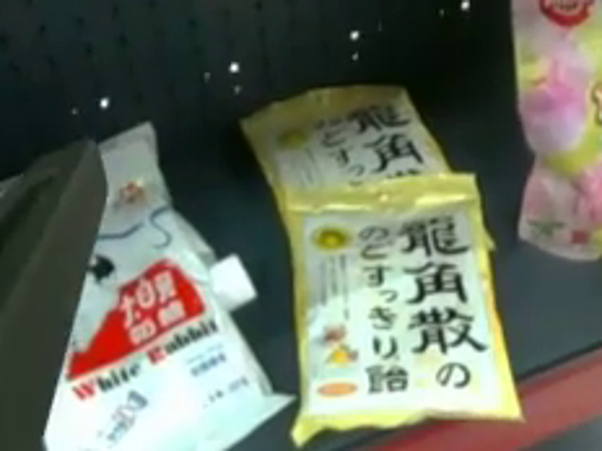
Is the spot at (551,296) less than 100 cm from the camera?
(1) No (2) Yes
2
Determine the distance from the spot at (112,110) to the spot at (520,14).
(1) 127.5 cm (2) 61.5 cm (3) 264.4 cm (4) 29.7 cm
4
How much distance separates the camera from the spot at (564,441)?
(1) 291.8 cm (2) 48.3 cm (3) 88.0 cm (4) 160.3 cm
3
